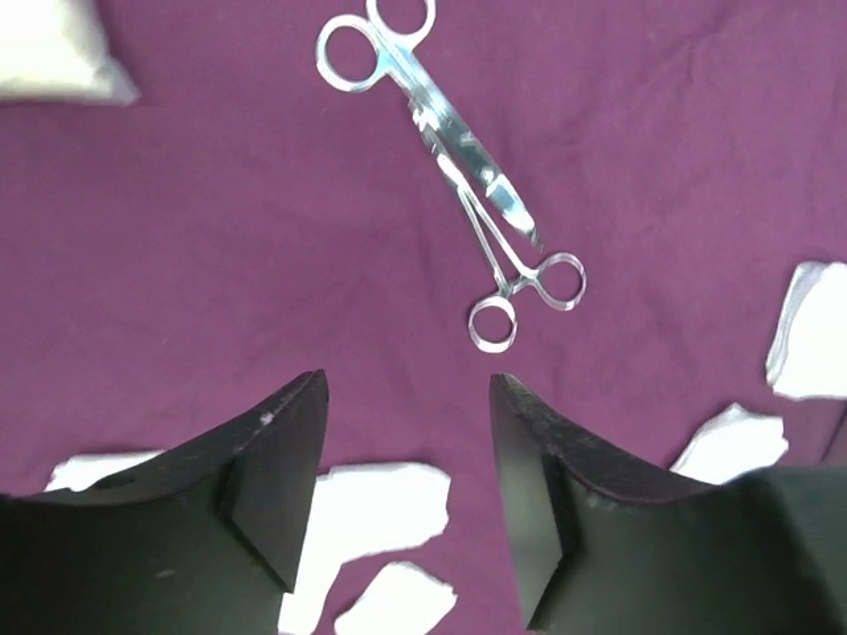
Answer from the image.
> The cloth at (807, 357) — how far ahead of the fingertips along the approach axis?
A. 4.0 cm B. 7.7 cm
B. 7.7 cm
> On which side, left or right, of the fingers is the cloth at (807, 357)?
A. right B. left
A. right
